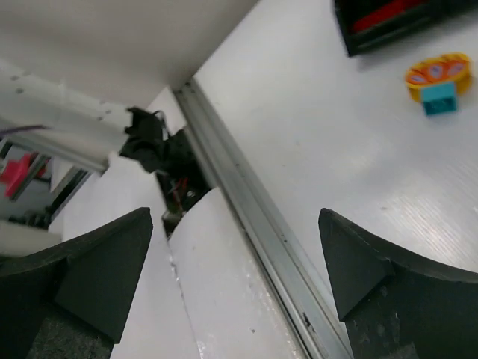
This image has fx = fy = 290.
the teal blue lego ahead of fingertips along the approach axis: 0.189 m
